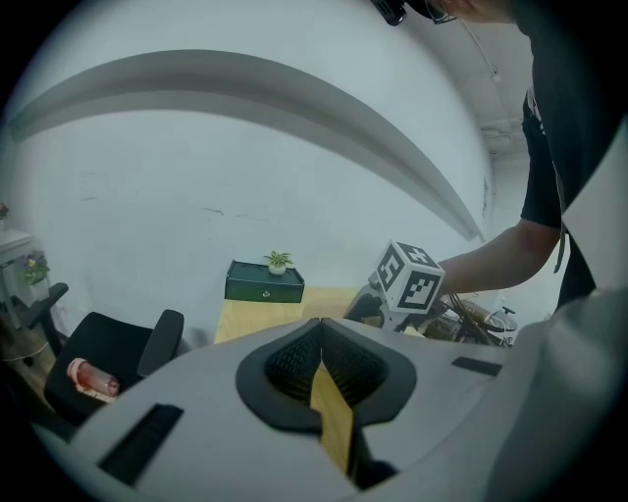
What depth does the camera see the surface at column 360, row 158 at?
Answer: ~61.2 cm.
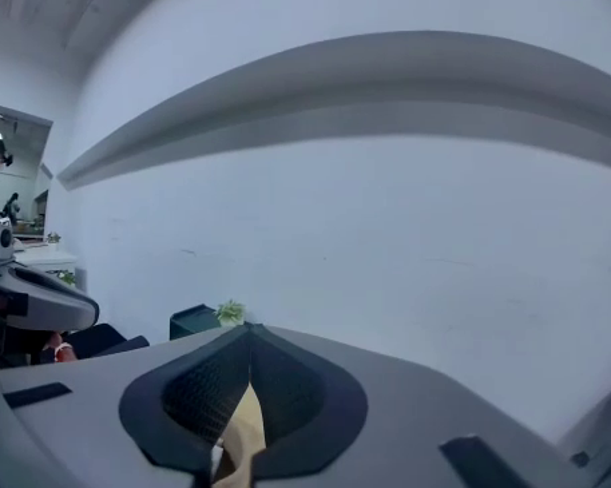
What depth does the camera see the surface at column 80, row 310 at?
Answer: ~9.9 cm.
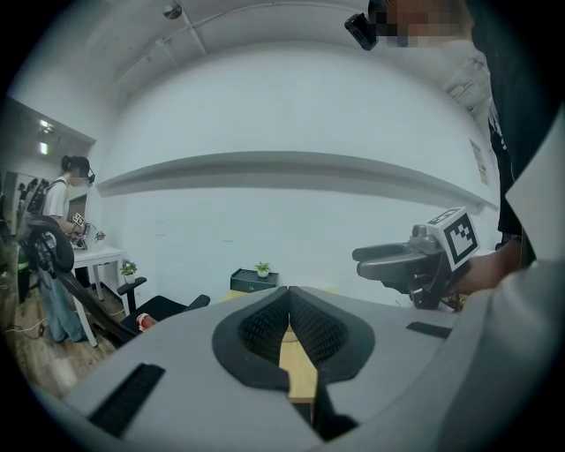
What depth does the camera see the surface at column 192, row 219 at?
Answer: ~81.3 cm.
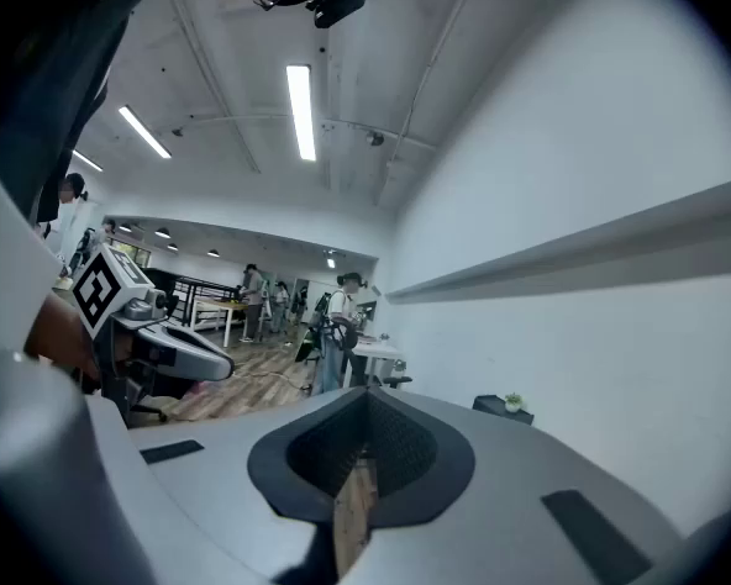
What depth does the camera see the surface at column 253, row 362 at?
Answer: ~250.7 cm.
